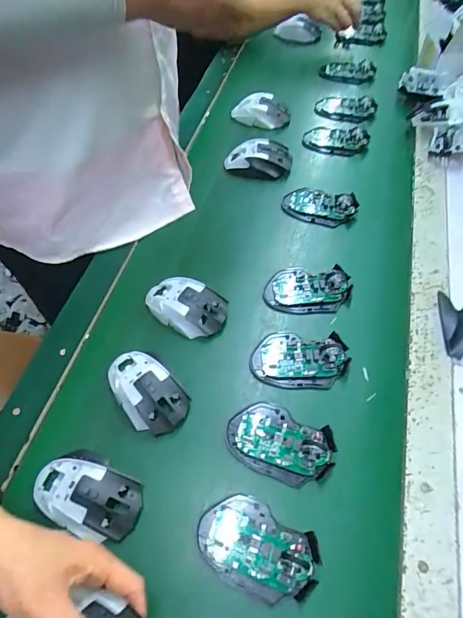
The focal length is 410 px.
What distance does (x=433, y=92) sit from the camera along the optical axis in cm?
82.9

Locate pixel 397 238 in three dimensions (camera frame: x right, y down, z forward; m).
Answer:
(0.248, -0.106, 0.613)

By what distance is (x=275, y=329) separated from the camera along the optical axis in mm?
530

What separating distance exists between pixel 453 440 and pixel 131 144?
547mm

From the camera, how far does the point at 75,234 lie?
590mm

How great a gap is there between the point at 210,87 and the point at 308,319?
0.647 meters

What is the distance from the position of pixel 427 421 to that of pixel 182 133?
635 mm

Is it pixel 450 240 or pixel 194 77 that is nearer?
pixel 450 240

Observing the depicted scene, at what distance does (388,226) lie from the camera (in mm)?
625

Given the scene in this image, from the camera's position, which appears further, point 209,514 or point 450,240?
point 450,240

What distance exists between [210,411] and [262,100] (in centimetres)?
61.0

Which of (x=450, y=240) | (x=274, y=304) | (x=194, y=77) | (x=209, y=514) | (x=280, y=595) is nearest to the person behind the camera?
(x=280, y=595)

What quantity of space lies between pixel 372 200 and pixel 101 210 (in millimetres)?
419

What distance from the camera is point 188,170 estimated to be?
620 mm

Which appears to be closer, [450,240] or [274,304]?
[274,304]

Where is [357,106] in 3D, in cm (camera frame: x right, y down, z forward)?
(24.3, -39.0, 79.0)

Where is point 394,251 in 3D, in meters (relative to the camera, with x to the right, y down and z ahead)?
(0.238, -0.084, 0.598)

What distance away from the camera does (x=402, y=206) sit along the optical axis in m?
0.653

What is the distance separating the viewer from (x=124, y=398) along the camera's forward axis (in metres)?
0.462

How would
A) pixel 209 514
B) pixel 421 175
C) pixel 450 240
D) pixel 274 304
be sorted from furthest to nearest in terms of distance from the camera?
pixel 421 175 > pixel 450 240 > pixel 274 304 > pixel 209 514

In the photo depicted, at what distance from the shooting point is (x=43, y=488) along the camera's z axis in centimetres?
41.3

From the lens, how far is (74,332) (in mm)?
539

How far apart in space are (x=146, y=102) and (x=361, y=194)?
353 mm
